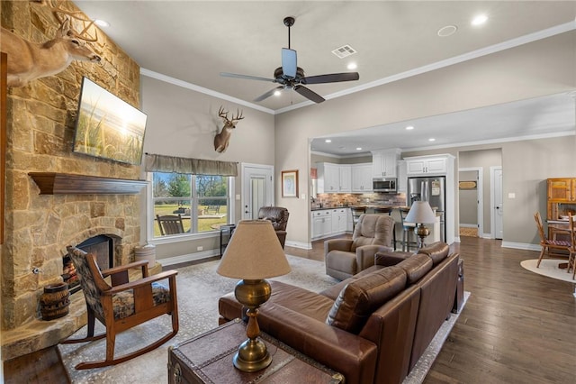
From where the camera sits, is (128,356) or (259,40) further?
(259,40)

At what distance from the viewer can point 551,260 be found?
5160 mm

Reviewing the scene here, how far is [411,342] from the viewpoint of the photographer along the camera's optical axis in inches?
68.7

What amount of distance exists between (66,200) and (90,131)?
812 mm

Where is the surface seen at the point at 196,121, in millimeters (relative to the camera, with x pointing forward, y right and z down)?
(5281, -1856, -1436)

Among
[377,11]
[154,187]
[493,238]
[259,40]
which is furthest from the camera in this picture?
[493,238]

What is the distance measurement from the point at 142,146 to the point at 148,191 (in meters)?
0.90

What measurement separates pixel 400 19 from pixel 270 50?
1.81 meters

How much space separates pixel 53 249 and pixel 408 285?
3.34 metres

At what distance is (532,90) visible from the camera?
349 cm

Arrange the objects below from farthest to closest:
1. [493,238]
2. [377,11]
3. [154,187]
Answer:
[493,238] > [154,187] > [377,11]

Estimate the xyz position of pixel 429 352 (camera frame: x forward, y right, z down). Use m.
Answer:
(2.24, 1.22, 1.38)

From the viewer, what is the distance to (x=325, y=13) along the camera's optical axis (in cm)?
310

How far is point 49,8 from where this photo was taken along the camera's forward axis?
8.35ft

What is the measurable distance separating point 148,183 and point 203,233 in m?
1.59

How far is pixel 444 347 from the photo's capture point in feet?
7.67

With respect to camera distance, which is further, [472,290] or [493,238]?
[493,238]

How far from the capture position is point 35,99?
2484 mm

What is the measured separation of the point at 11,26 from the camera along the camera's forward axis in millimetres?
2270

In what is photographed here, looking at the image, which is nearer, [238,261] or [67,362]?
[238,261]

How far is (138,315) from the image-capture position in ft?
7.32

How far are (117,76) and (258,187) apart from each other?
3621mm

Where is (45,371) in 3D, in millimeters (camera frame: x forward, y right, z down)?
(2018, -1883, 1394)
